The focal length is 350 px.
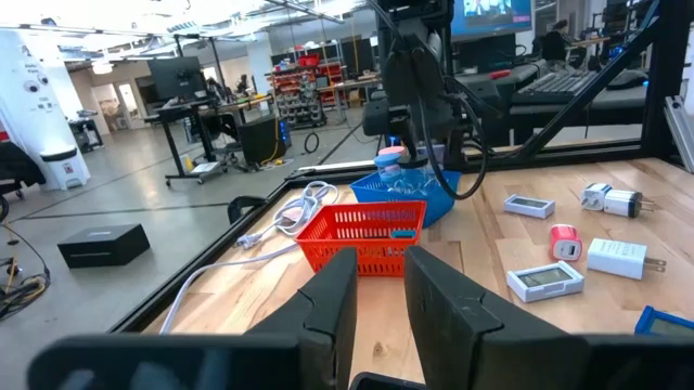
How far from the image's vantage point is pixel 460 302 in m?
0.069

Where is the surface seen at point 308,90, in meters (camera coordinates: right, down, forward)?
(-0.599, -1.552, 5.047)

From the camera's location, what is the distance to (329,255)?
425 millimetres

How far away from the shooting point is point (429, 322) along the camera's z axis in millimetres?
81

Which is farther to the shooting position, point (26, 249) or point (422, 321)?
point (26, 249)

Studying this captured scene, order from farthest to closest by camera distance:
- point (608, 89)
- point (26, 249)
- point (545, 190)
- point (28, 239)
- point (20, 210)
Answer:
point (20, 210)
point (28, 239)
point (26, 249)
point (608, 89)
point (545, 190)

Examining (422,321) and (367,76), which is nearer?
(422,321)

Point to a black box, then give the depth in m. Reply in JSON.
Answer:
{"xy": [103, 244], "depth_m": 2.450}

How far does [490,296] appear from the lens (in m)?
0.072

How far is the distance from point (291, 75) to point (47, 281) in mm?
3684

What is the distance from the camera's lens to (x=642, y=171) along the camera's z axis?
1.912ft

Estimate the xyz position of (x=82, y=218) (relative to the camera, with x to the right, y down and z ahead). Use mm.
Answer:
(-2728, 204, 3546)

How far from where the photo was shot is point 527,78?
3.356 ft

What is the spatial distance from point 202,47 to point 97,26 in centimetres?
135.9

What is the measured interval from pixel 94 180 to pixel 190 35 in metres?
2.413

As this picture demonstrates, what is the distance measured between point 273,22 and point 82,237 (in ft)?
12.001

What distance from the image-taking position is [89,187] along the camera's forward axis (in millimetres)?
4722

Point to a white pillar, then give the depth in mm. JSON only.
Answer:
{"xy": [39, 92], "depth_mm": 4328}

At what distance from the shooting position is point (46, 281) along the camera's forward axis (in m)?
2.366
